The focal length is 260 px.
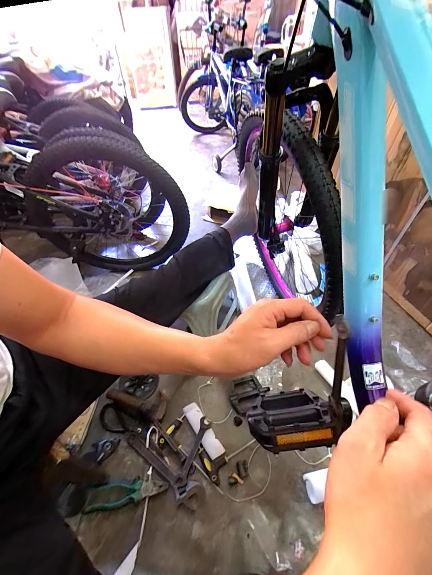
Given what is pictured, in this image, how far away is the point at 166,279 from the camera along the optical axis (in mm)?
682

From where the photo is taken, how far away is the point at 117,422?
728 mm

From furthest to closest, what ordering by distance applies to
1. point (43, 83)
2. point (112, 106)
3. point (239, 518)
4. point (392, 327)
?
point (112, 106) → point (43, 83) → point (392, 327) → point (239, 518)

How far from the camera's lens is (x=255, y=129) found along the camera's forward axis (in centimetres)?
70.0

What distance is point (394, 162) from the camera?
0.862 meters

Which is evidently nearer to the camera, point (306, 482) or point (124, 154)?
point (306, 482)

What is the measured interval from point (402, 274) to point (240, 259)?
23.72 inches

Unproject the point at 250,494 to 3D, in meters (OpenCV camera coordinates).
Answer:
(0.082, 0.497, 0.624)

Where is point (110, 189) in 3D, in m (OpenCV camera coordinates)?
(-0.419, -0.387, 1.032)

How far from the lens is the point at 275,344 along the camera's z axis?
0.274 m

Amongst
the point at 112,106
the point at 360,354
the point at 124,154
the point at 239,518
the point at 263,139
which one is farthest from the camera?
the point at 112,106

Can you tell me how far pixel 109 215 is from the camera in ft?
2.812

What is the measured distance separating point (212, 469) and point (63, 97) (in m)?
1.695

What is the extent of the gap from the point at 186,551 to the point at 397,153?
1224mm

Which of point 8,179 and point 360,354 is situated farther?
point 8,179

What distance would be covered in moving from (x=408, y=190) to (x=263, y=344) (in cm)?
89.4

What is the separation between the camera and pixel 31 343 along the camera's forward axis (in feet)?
1.082

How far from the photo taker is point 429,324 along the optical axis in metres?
0.899

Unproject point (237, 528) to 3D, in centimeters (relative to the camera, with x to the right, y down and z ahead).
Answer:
(4.7, 54.1, 58.2)

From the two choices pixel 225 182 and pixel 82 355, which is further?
pixel 225 182

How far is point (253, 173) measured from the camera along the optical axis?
2.817 feet

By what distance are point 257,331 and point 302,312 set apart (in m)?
0.060

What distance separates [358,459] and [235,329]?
155 millimetres
